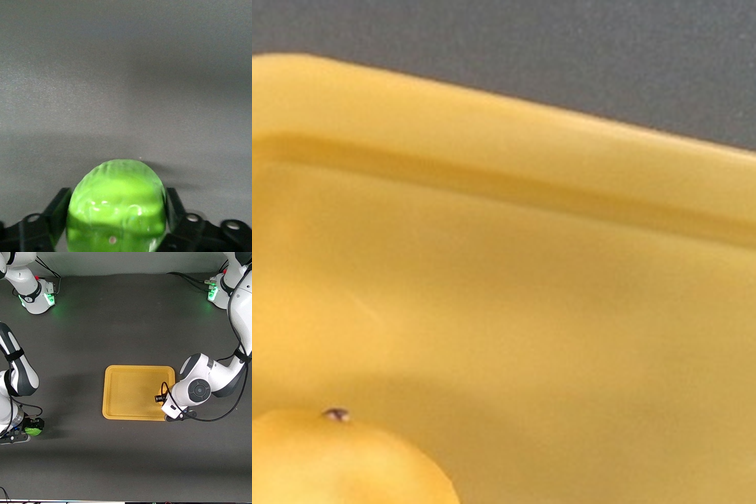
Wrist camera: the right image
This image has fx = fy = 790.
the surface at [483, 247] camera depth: 18.6 cm
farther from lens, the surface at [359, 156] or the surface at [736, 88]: the surface at [736, 88]
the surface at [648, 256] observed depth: 19.8 cm
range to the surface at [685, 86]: 19.6 cm
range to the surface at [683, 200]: 17.7 cm
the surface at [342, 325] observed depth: 18.2 cm
